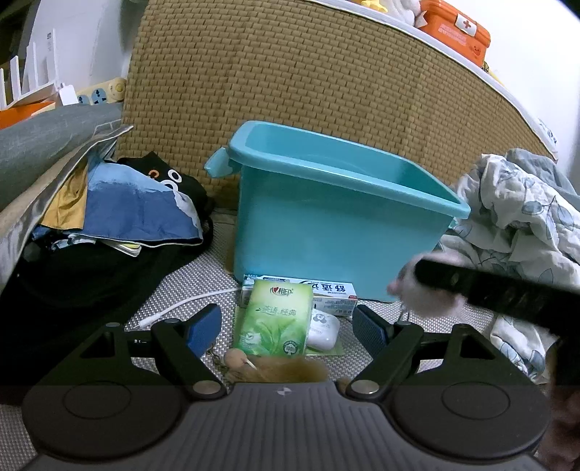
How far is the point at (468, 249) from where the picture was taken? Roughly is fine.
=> 15 in
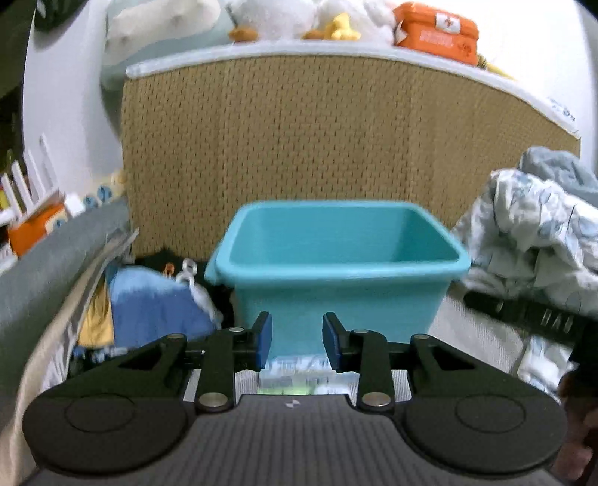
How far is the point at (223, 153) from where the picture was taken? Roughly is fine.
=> 18 in
